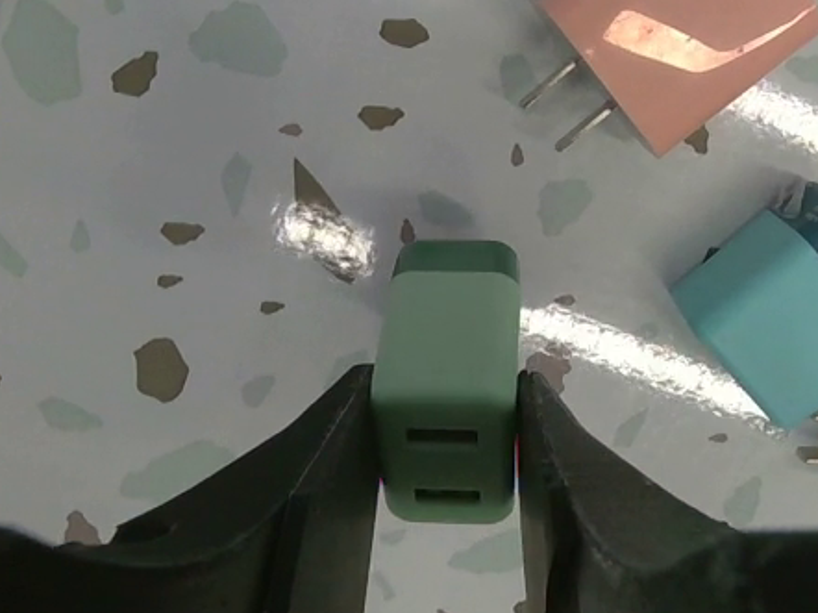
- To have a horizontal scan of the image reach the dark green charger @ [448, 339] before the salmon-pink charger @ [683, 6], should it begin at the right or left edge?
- Left.
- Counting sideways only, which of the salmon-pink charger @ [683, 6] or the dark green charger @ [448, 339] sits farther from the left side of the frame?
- The salmon-pink charger.
